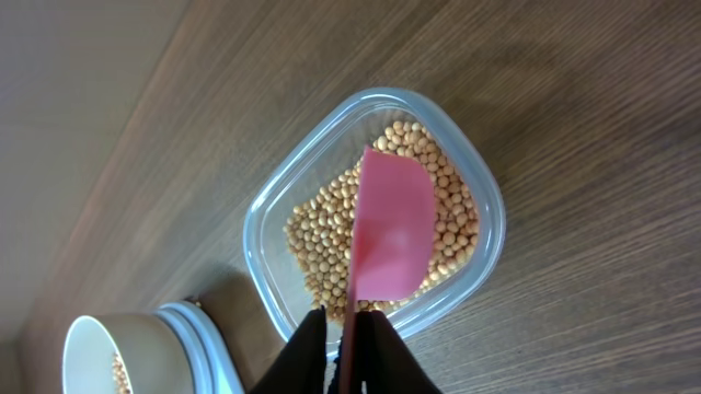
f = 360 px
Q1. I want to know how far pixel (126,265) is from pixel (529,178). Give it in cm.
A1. approx. 53.8 cm

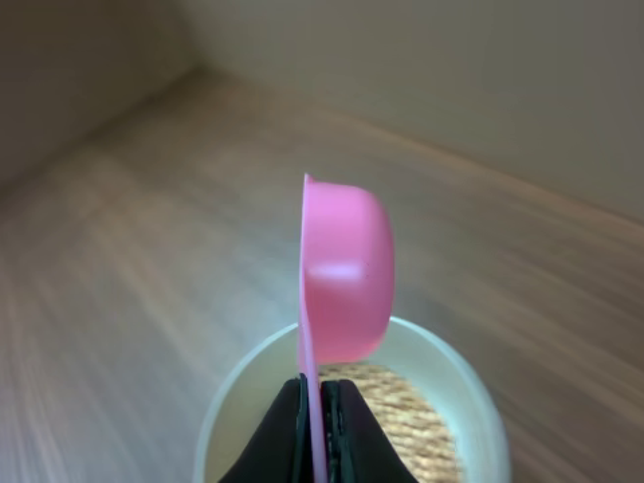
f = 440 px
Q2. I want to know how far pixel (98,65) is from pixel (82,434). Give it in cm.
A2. approx. 65.2 cm

